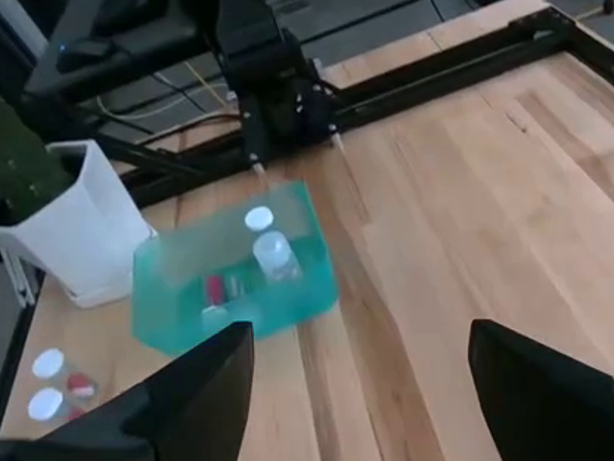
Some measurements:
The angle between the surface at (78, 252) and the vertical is 5 deg.
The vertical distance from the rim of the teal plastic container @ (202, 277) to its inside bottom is 5.8 centimeters.
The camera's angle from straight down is 47 deg.
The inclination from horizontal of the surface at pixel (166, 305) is 86 deg.
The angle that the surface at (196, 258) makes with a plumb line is 12 deg.
